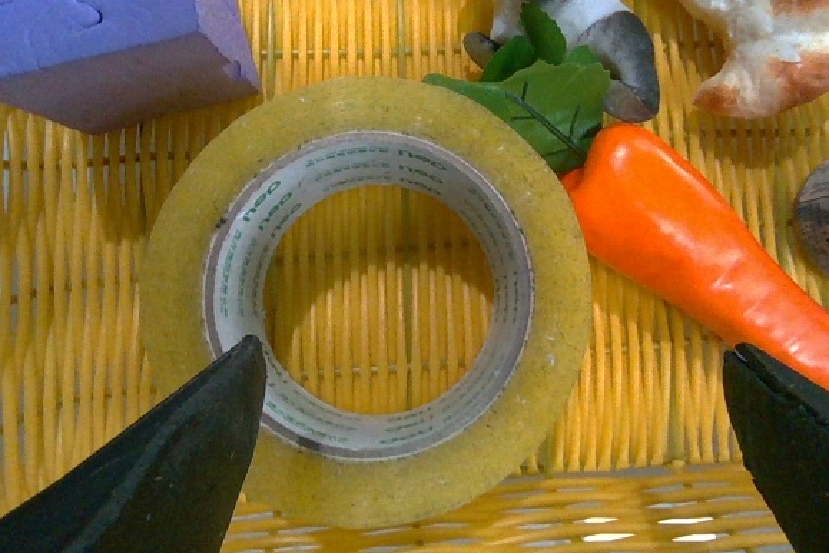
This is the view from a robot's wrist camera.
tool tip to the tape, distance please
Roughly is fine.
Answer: 0.05 m.
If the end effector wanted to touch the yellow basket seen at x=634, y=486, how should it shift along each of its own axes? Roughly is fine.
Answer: Right: 0.05 m, down: 0.09 m, forward: 0.04 m.
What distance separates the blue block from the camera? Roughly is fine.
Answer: 0.14 m.
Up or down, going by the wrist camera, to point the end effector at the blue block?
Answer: Up.
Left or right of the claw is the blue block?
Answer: Left.
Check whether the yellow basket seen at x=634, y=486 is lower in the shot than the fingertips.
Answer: Yes.
